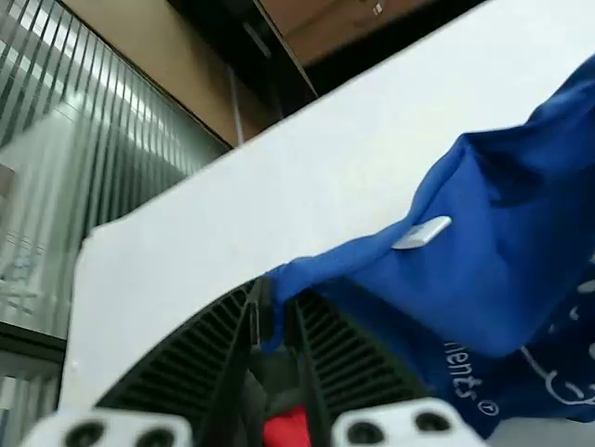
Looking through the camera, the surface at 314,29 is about 1.68 meters away.
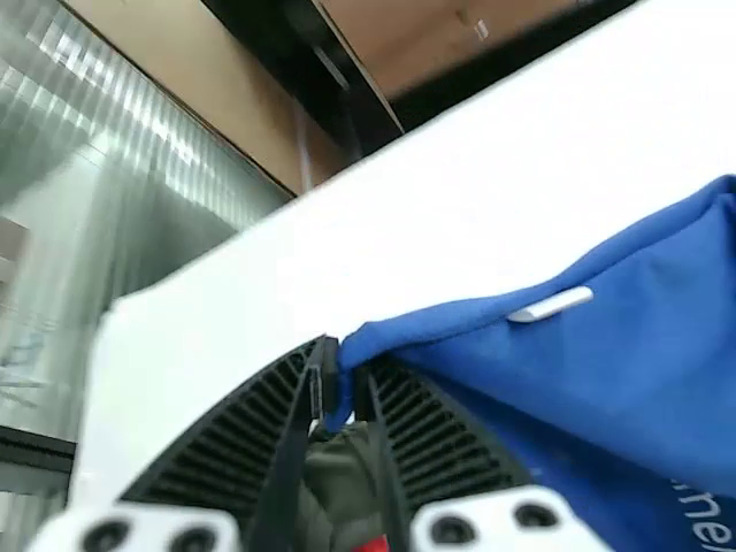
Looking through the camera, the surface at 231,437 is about 0.09 meters away.
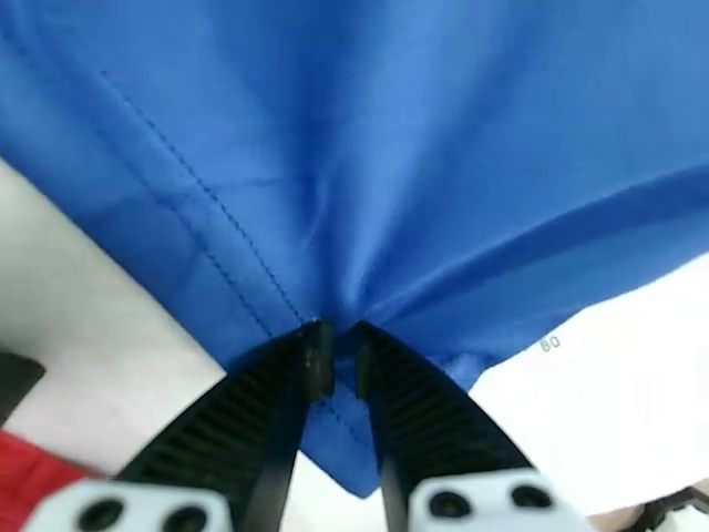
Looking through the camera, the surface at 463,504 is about 0.07 meters away.
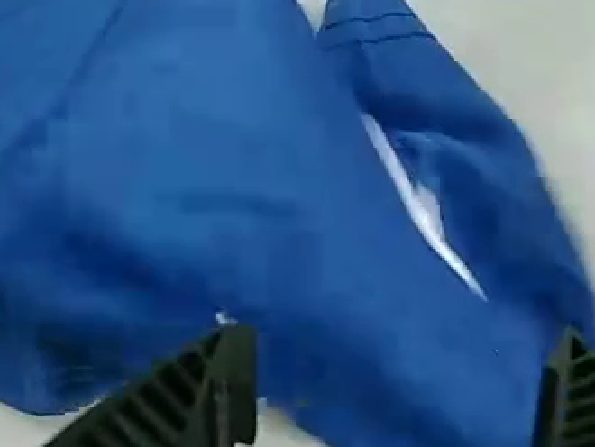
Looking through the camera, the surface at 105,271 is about 0.25 meters away.
